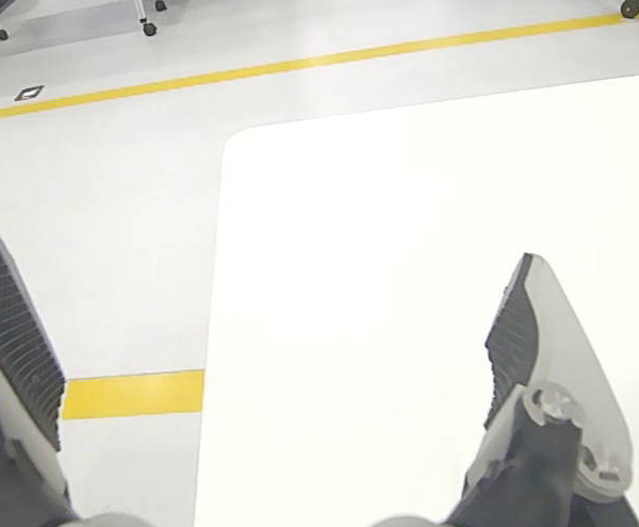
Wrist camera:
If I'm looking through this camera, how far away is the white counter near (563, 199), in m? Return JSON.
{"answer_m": 0.40}

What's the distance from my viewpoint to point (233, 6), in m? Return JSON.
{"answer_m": 2.56}

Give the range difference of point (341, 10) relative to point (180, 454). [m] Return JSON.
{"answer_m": 1.33}

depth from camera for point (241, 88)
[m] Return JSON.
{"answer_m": 1.96}

